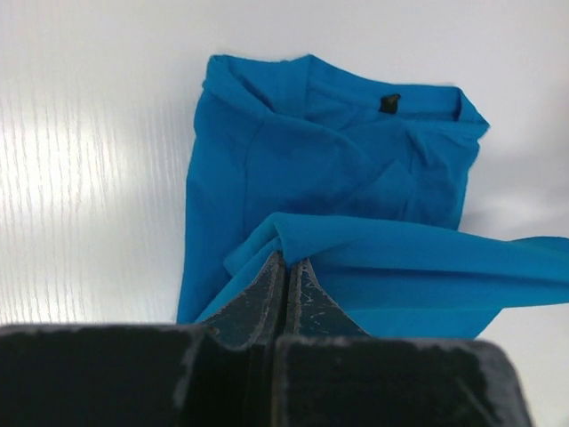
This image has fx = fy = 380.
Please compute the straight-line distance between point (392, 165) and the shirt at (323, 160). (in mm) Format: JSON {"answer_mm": 64}
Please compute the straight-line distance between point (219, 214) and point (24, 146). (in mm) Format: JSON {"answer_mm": 123}
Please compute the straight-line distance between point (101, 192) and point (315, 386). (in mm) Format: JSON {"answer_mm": 256}
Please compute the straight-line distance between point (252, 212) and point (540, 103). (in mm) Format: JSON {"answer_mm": 313}
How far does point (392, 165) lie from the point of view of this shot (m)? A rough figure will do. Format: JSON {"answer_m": 0.32}
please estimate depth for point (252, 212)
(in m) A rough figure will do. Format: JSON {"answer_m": 0.28}
